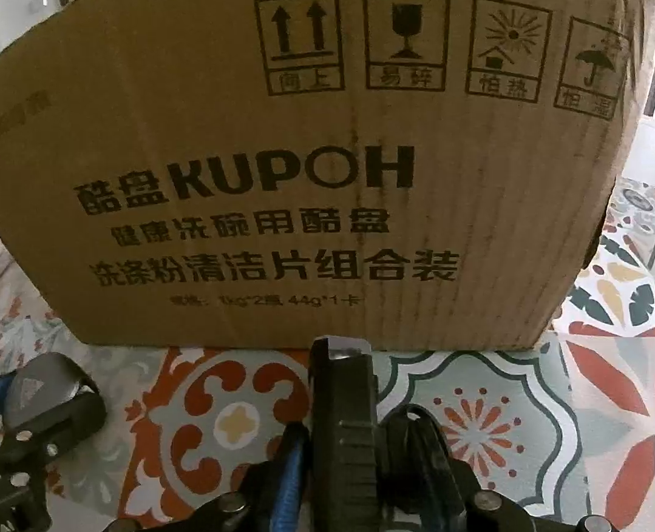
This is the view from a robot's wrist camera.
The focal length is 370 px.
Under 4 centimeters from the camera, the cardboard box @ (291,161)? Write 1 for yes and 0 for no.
0

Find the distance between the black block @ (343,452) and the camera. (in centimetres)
9.8 centimeters

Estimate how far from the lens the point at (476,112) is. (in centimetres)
7.5 centimeters

